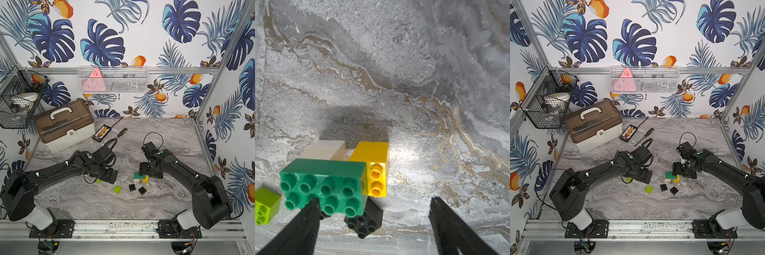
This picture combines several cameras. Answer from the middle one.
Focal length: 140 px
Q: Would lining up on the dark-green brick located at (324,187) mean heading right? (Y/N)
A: N.
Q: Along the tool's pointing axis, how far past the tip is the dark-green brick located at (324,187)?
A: The dark-green brick located at (324,187): 0.01 metres.
